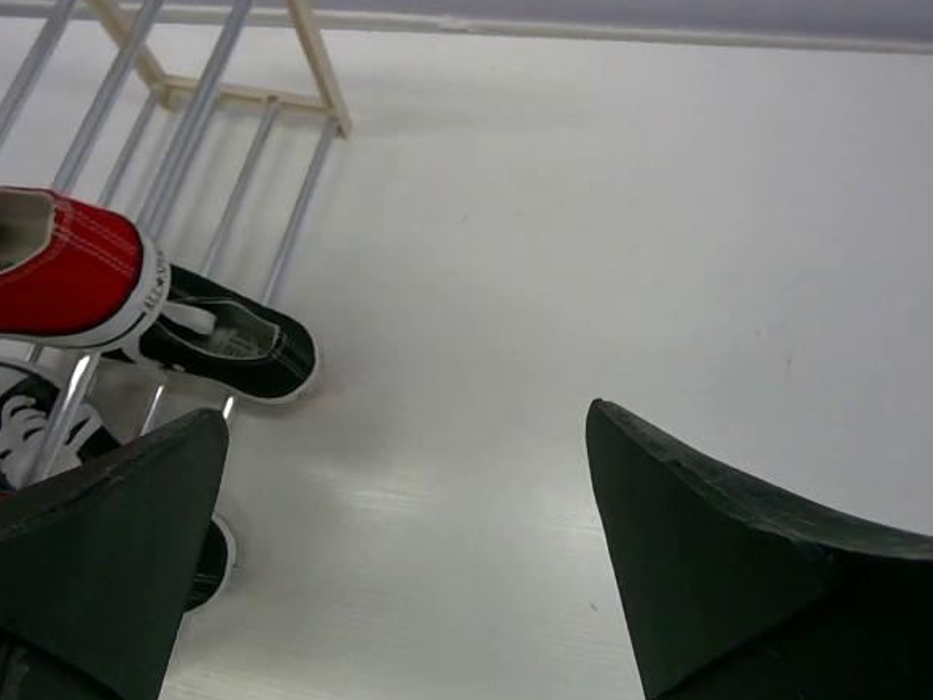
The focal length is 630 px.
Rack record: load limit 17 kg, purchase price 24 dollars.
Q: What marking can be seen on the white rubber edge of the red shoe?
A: It has dark lettering that appears to read "ALL STAR".
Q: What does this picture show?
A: It shows canvas shoes on and around a metal-barred rack on a white surface, seen between the two dark jaws of a gripper.
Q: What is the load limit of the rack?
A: The rack's load limit is 17 kg.
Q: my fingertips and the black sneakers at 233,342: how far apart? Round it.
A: 27 cm
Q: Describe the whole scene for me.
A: A metal-barred rack with cream end pieces stands on the left of a glossy white surface, holding a red shoe and a black shoe, with more black footwear partly visible below. The dark jaws of a gripper reach in from the lower left and lower right. The rest of the white surface is mostly empty.
